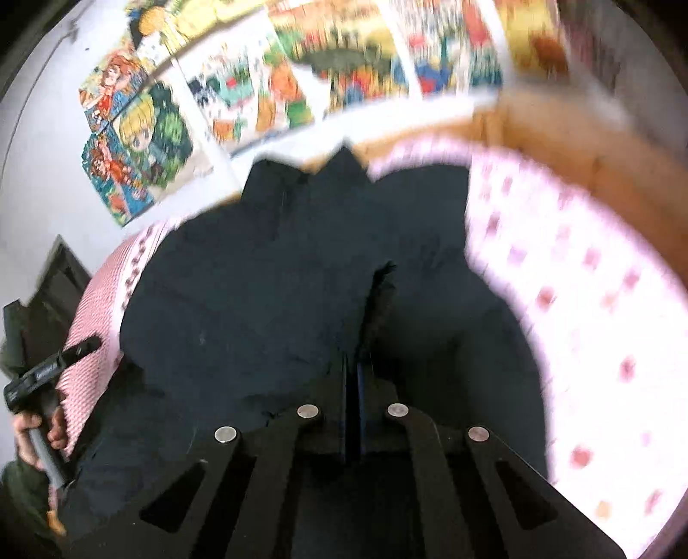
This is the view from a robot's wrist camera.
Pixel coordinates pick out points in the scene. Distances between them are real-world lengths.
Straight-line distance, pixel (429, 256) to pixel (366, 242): 7 centimetres.
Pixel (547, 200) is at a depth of 24 centimetres.
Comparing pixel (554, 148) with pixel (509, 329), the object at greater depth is pixel (554, 148).
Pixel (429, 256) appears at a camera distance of 24 centimetres.
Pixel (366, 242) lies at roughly 28 centimetres from the camera.
